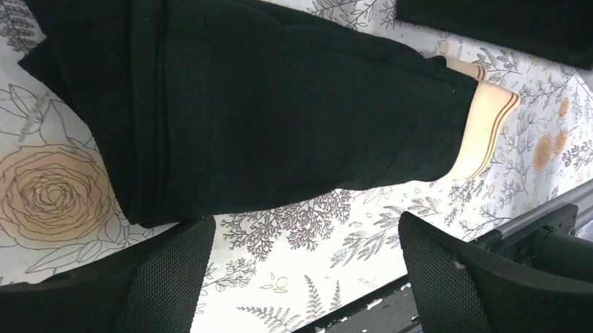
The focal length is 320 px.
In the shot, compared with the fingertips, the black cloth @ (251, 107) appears higher.
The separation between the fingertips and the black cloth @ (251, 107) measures 2.2 inches.
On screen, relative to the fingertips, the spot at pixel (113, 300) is lower.
